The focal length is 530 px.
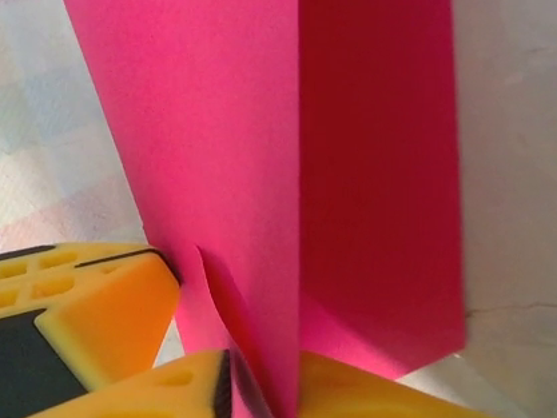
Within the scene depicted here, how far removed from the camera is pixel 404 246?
0.078m

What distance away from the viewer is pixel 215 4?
0.077 metres

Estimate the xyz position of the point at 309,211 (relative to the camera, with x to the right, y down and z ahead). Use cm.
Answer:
(0.4, 0.0, 7.7)

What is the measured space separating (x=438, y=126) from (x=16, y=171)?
0.668ft

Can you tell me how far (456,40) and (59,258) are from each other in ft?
0.398

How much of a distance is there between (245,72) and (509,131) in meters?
0.036

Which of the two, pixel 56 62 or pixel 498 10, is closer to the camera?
pixel 498 10

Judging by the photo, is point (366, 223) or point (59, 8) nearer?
point (366, 223)

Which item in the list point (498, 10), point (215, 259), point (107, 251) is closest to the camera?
point (498, 10)

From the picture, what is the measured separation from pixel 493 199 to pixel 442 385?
0.039 meters

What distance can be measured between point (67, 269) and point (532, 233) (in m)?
0.109

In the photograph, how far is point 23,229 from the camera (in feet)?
0.843

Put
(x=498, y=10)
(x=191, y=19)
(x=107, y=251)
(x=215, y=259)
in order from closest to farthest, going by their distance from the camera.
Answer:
(x=498, y=10)
(x=191, y=19)
(x=215, y=259)
(x=107, y=251)

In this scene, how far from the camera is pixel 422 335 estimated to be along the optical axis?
0.086 meters

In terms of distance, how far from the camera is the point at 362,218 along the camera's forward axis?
0.077m

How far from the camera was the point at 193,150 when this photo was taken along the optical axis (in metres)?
0.102

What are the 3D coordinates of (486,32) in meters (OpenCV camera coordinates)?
(0.024, -0.020, 0.060)

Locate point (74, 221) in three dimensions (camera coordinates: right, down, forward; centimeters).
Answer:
(-7.7, 0.5, 19.4)

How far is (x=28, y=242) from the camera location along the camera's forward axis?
26.0cm

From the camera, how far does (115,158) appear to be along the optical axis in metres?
0.144

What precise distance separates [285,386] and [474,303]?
30mm

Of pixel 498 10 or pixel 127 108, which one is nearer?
pixel 498 10

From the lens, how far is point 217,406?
0.072 m
